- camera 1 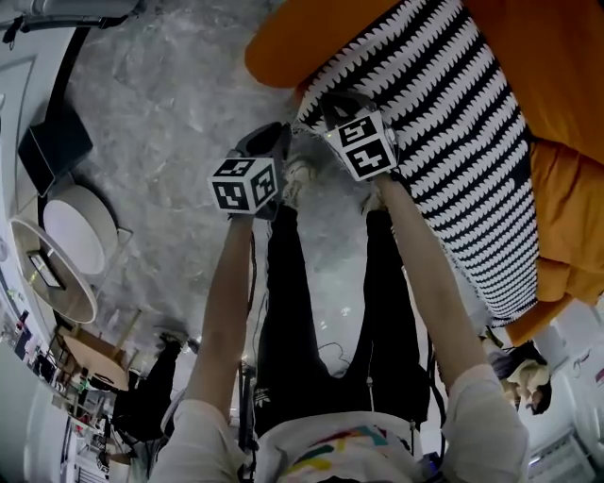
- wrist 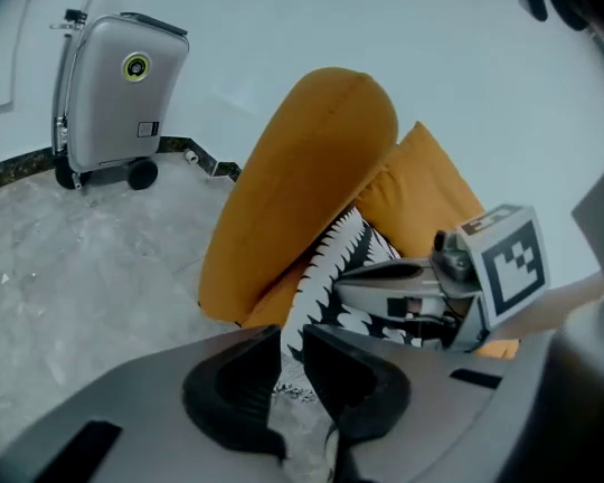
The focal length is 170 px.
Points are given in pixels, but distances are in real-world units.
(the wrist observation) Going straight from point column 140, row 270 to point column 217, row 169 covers 69 centimeters.
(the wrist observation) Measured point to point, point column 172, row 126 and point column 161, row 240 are 62 centimeters apart.
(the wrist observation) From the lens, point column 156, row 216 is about 47 centimeters away.
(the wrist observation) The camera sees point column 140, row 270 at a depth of 34 centimeters.
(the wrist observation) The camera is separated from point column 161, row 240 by 44 centimeters.
